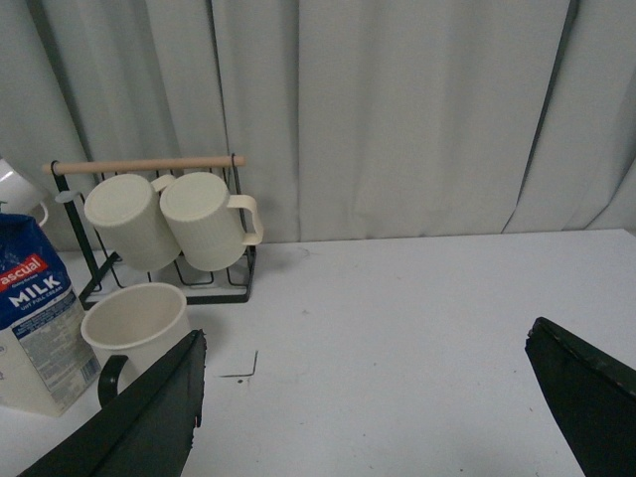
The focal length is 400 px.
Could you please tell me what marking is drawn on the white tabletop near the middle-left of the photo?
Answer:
A small dark right-angle corner mark
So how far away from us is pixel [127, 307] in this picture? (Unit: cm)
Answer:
40.9
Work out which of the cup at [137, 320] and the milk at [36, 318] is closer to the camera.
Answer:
milk
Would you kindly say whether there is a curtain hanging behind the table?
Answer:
Yes, a pale curtain hangs behind the table.
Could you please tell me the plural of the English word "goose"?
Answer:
Geese
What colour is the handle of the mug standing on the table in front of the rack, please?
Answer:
The handle of that mug is black.
